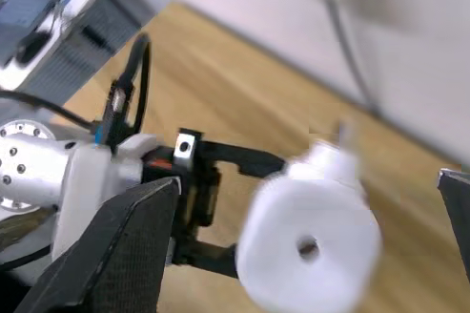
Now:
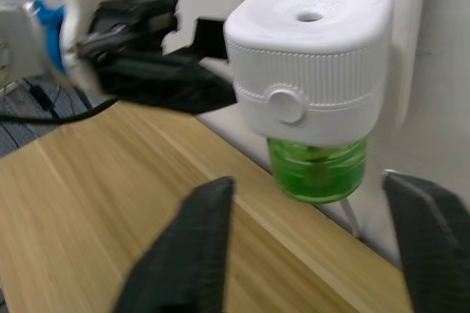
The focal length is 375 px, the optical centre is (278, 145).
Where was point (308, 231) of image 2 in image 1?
[329, 117]
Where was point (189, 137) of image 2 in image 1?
[215, 46]
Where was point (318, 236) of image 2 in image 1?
[339, 120]
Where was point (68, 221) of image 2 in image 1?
hidden
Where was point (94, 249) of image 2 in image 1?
hidden
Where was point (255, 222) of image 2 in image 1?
[279, 116]
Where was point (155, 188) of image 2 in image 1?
[191, 99]
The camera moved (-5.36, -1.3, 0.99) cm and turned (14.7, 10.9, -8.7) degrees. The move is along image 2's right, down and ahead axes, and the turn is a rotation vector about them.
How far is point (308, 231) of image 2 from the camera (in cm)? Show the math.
In image 1: (329, 117)
Lens distortion: small
Without the rotation = (329, 117) rotated by (-14.7, -10.9, 8.7) degrees = (254, 216)
Parallax in x = 254 - 308 = -54 px
Pixels from centre = 254 - 278 = -24 px
Depth = (focal length * move right - pixels from centre * move ahead) / parallax = (375 * (-5.36) - (-24) * 0.99) / (-54) = (-2010 - (-23.76)) / (-54) = -1986.24 / (-54) = 36.8 cm
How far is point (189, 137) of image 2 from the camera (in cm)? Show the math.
In image 1: (215, 46)
Lens distortion: small
Without the rotation = (215, 46) rotated by (-14.7, -10.9, 8.7) degrees = (151, 128)
Parallax in x = 151 - 189 = -38 px
Pixels from centre = 151 - 278 = -127 px
Depth = (focal length * move right - pixels from centre * move ahead) / parallax = (375 * (-5.36) - (-127) * 0.99) / (-38) = (-2010 - (-125.73)) / (-38) = -1884.27 / (-38) = 49.6 cm
